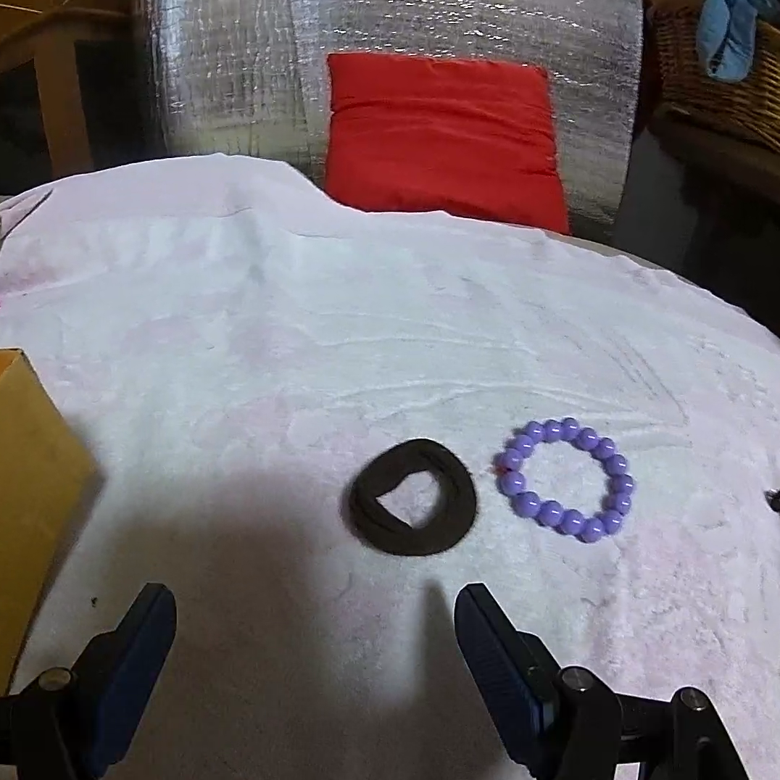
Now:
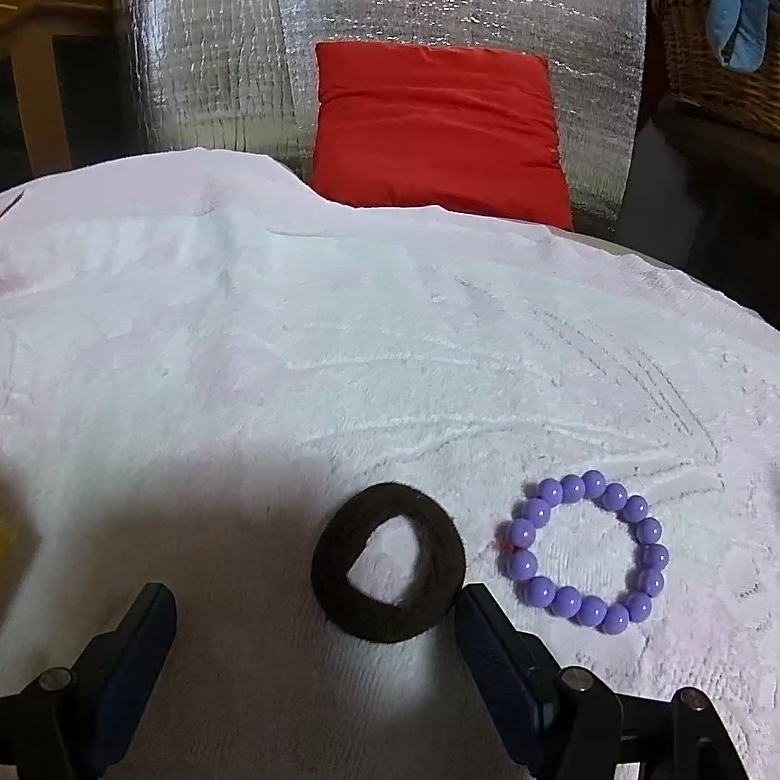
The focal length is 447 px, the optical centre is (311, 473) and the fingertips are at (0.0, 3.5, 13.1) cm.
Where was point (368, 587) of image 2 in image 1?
[397, 505]
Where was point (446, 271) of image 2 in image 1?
[449, 269]
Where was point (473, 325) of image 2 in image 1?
[471, 313]
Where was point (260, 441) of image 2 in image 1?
[300, 396]
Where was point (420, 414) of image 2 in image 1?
[428, 379]
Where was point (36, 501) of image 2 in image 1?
[100, 449]
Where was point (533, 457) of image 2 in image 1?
[520, 409]
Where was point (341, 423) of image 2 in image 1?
[364, 384]
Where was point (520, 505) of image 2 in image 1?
[510, 441]
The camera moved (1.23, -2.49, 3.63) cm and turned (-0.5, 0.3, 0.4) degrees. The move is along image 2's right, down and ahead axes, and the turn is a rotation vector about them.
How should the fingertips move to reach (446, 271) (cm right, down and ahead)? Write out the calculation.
Match in image 1: (449, 269)
Lens distortion: too large to triangulate
Depth: about 27.8 cm
Right of the camera: about 9.4 cm
Down from the camera: about -14.0 cm
Offset = (right, down, depth) - fingertips = (9.4, -14.0, 27.8) - (0.0, 3.5, 13.1) = (9.4, -17.5, 14.7) cm
If I closed now, would that point be between the fingertips? no
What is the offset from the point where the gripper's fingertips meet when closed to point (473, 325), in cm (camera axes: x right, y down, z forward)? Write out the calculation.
Match in image 1: (471, 313)
Lens distortion: too large to triangulate
Depth: about 22.5 cm
Right of the camera: about 8.9 cm
Down from the camera: about -8.2 cm
Offset = (right, down, depth) - fingertips = (8.9, -8.2, 22.5) - (0.0, 3.5, 13.1) = (8.9, -11.7, 9.4) cm
If I closed now, would that point be between the fingertips? no
